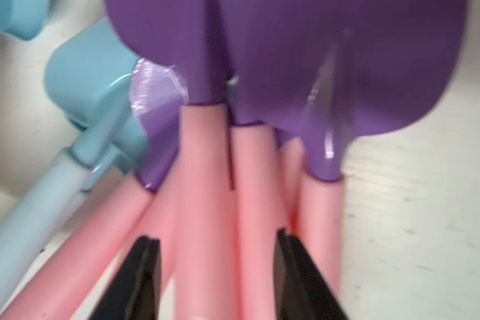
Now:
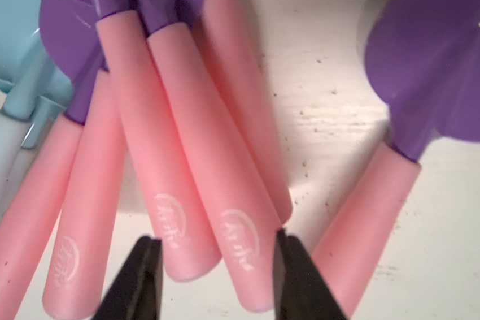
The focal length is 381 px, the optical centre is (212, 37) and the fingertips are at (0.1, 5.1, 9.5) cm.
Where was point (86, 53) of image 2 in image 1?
[170, 118]
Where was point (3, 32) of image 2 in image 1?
[89, 71]
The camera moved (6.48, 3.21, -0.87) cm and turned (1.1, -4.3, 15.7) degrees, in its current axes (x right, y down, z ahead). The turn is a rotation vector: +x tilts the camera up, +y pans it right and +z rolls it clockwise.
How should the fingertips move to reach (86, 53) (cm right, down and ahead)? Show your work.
Match in image 1: (170, 118)
Lens distortion: small
With the camera's turn undone = (170, 118) rotated by (-1.1, 4.3, -15.7) degrees = (223, 130)
Shift in x = 223 - 86 = 137 px
Pixels from centre = 223 - 212 = 11 px
Depth = (focal length · move right - pixels from centre · move ahead) / shift = (381 · 6.48 - 11 · (-0.87)) / 137 = (2468.88 - (-9.57)) / 137 = 2478.45 / 137 = 18.1 cm
Right of the camera = (x - centre x) · depth / focal length = (86 - 212) · 18.1 / 381 = -6.0 cm
Down from the camera = (y - centre y) · depth / focal length = (53 - 37) · 18.1 / 381 = 0.8 cm
From the fingertips = (right, down, depth) - fingertips = (-6.0, 0.8, 18.1) - (0.1, 5.1, 9.5) = (-6.1, -4.3, 8.6) cm
Between the fingers? no
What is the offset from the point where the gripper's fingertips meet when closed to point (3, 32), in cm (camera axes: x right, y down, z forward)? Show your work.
Match in image 1: (89, 71)
Lens distortion: small
With the camera's turn undone = (89, 71) rotated by (-1.1, 4.3, -15.7) degrees = (134, 105)
Shift in x = 134 - 3 = 131 px
Pixels from centre = 134 - 212 = -78 px
Depth = (focal length · move right - pixels from centre · move ahead) / shift = (381 · 6.48 - (-78) · (-0.87)) / 131 = (2468.88 - 67.86) / 131 = 2401.02 / 131 = 18.3 cm
Right of the camera = (x - centre x) · depth / focal length = (3 - 212) · 18.3 / 381 = -10.0 cm
Down from the camera = (y - centre y) · depth / focal length = (32 - 37) · 18.3 / 381 = -0.2 cm
From the fingertips = (right, down, depth) - fingertips = (-10.0, -0.2, 18.3) - (0.1, 5.1, 9.5) = (-10.1, -5.3, 8.8) cm
Between the fingers? no
